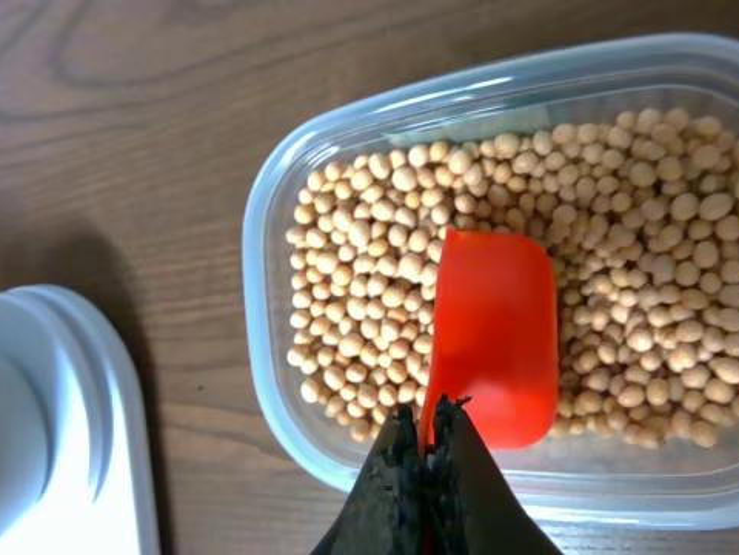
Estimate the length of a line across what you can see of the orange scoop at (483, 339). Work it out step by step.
Physical span ≈ 3.2 cm
Endpoints: (434, 337), (556, 344)
Span in pixels = √((556 - 434)² + (344 - 337)²) = 122 px
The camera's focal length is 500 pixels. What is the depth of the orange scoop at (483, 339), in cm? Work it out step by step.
Depth = focal length · physical span / span in pixels = 500 · 3.2 / 122 = 13.1 cm
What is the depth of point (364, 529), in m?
0.06
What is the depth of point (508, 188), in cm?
15.2
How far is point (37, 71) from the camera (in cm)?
31.2
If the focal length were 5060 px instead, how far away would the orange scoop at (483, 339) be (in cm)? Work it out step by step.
Depth = focal length · physical span / span in pixels = 5060 · 3.2 / 122 = 132.7 cm
